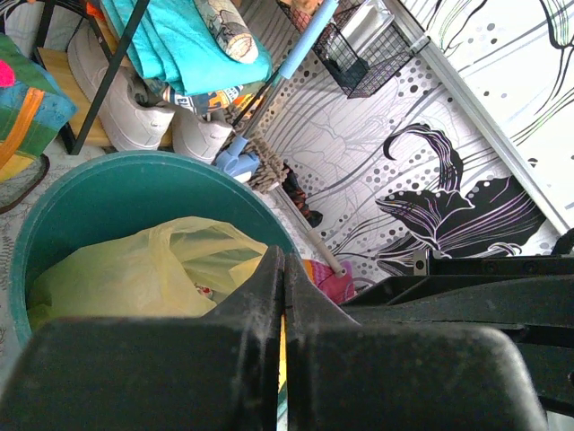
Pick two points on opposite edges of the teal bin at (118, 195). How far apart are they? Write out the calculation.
True span ≈ 21.4 cm
Opposite edges: (10, 269), (245, 187)
Span in pixels = sqrt((245 - 10)^2 + (269 - 187)^2) = 249 px
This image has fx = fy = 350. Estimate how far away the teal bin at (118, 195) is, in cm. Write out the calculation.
Distance = focal length * true span / span in pixels = 350 * 21.4 / 249 = 30.1 cm
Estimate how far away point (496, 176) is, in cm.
69.8
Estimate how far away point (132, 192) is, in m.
0.329
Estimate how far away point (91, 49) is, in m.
0.571
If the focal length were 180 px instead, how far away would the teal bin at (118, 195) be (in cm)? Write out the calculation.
Distance = focal length * true span / span in pixels = 180 * 21.4 / 249 = 15.5 cm
